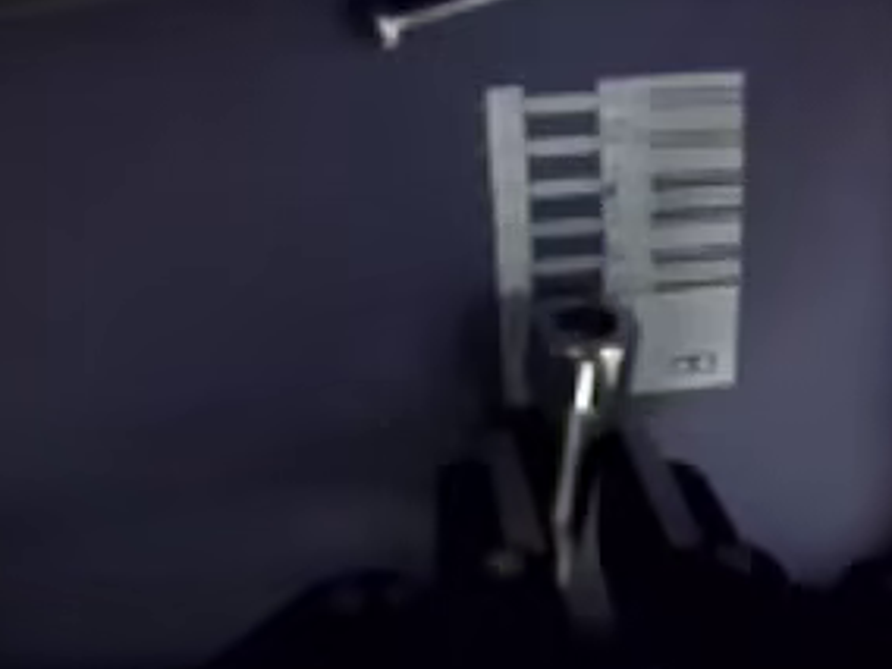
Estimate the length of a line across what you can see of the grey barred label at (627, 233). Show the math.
Actual size: about 3.5 cm
Edge pixels: (499, 239), (741, 229)
Size in the image = sqrt((741 - 499)^2 + (239 - 229)^2) = 242 px
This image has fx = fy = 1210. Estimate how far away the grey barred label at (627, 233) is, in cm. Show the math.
Distance from the camera = focal length * actual size / size in the image = 1210 * 3.5 / 242 = 17.5 cm
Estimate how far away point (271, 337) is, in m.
0.176
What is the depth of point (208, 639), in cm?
20.7
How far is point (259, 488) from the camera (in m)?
0.190
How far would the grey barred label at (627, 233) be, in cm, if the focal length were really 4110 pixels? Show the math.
Distance from the camera = focal length * actual size / size in the image = 4110 * 3.5 / 242 = 59.4 cm
